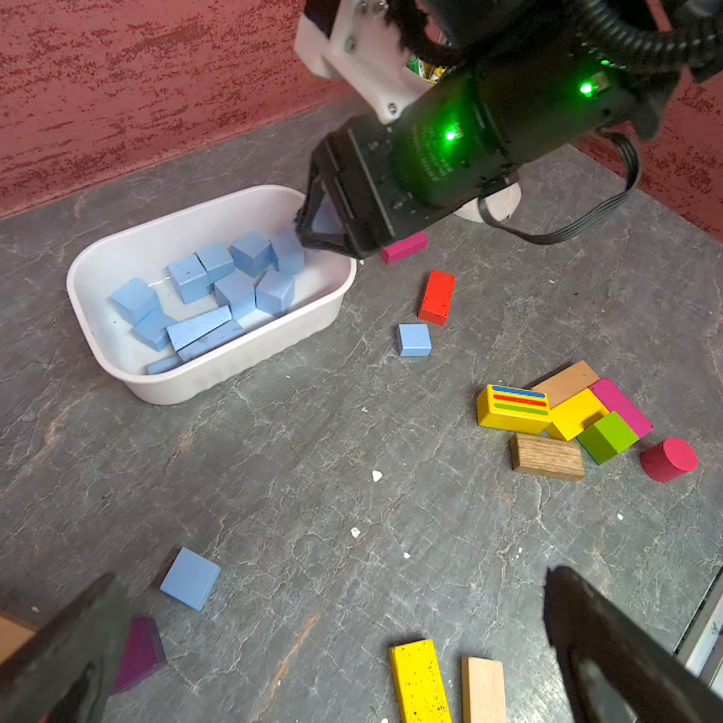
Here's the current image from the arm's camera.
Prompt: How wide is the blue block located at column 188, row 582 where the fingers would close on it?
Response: 32 mm

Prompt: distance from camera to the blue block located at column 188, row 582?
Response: 299 mm

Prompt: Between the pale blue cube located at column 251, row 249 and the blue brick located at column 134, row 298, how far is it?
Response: 125 mm

